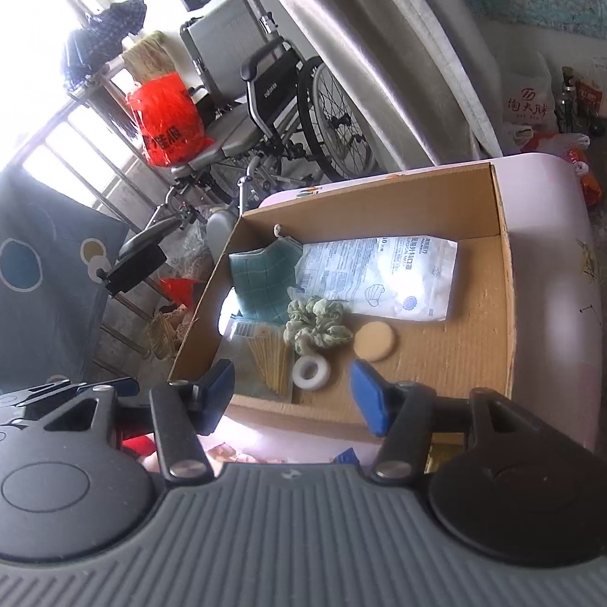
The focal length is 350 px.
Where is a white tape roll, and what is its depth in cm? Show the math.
Location: (310, 371)
Endpoints: (310, 354), (310, 390)
Apparent size = 390 − 354 = 36 px
Actual size ≈ 4.8 cm
Distance = focal length × actual size ÷ apparent size = 350 × 4.8 ÷ 36 = 46.7 cm
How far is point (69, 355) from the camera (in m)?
1.261
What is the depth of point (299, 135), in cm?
112.3
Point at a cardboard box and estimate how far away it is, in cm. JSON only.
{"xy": [463, 353], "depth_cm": 36.7}
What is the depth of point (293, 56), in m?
1.102
